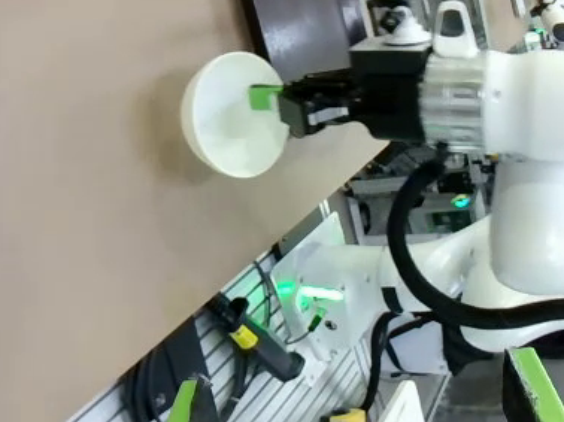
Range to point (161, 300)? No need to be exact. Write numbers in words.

fifty-six centimetres

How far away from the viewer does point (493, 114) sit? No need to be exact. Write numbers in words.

thirty-five centimetres

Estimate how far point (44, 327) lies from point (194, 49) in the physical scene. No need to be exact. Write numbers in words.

thirty-six centimetres

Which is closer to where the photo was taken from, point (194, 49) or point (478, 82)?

point (478, 82)

